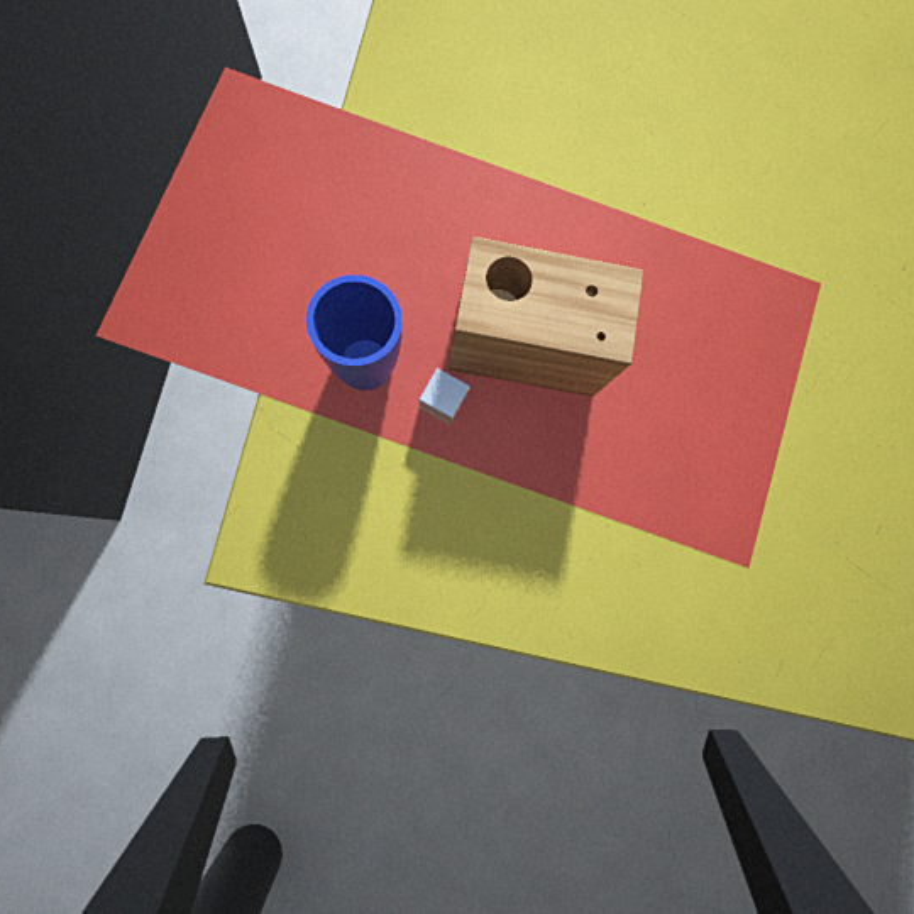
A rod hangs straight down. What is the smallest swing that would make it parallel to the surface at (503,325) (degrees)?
about 90 deg
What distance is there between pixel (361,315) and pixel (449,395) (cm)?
about 7.0 cm
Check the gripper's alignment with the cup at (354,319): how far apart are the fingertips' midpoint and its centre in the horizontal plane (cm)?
about 15.6 cm
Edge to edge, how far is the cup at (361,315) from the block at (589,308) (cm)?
about 2.8 cm
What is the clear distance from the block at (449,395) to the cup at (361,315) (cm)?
about 2.2 cm
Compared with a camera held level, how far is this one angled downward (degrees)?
about 80 deg
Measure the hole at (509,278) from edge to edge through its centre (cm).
about 2.6 cm
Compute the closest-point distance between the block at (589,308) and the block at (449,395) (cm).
about 0.9 cm
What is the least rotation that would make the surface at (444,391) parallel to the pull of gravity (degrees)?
about 90 deg
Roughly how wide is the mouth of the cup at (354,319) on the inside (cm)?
about 4.2 cm
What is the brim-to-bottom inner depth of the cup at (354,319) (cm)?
about 7.0 cm
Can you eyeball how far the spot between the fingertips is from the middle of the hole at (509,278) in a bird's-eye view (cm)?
about 18.1 cm
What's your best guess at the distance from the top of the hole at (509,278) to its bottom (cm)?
about 4.1 cm
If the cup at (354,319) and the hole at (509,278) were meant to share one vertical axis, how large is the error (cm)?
about 8.6 cm
